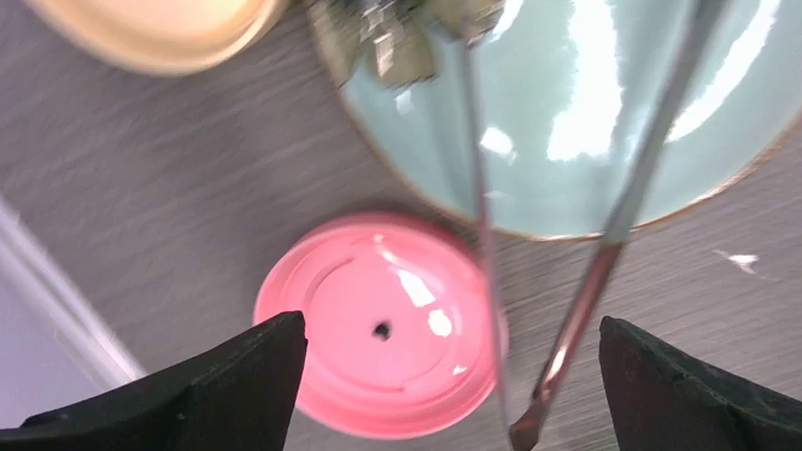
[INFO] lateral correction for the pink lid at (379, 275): Left.
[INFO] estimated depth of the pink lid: 25.6 cm.
